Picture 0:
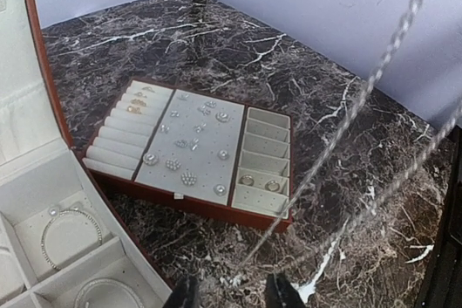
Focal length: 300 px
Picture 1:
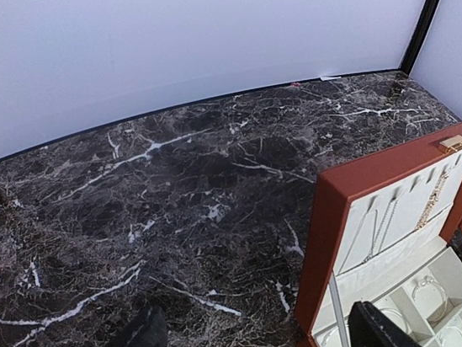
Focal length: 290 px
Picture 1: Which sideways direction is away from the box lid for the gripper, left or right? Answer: left
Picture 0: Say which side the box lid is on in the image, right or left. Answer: left
